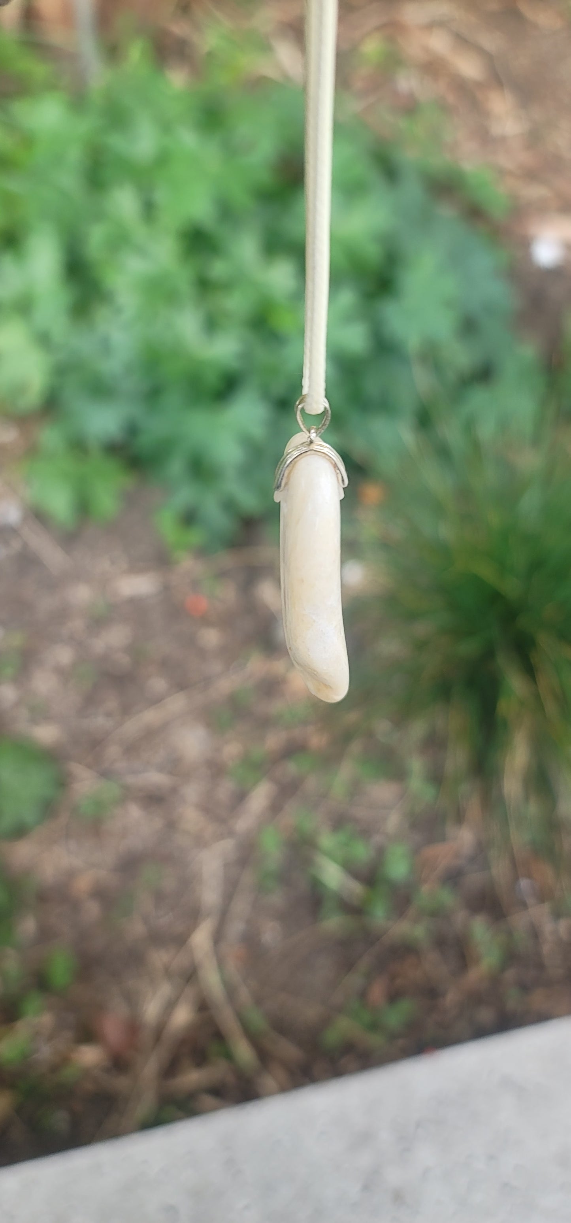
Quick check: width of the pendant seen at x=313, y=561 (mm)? 9 millimetres.
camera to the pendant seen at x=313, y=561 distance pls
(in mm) 192 millimetres.
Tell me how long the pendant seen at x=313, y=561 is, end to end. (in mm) 41 millimetres.
